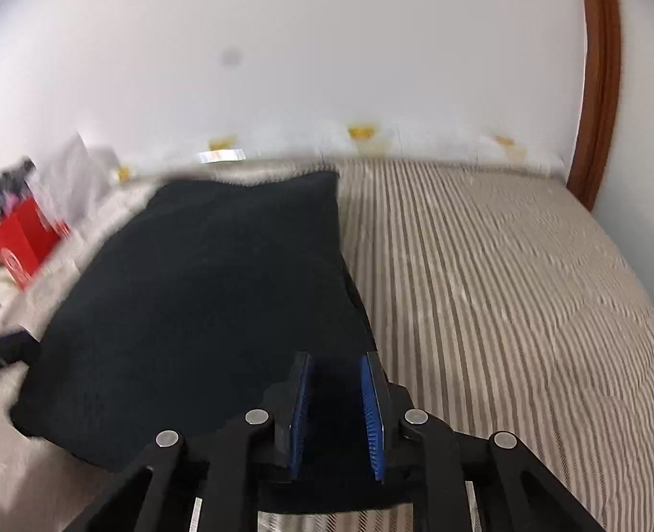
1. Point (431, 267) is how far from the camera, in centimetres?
26.3 cm
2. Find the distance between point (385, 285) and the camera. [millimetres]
252 mm
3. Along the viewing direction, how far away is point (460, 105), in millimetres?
410 mm
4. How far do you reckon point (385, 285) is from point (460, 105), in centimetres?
37.5 cm
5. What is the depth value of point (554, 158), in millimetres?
390 mm
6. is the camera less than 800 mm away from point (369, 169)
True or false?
True
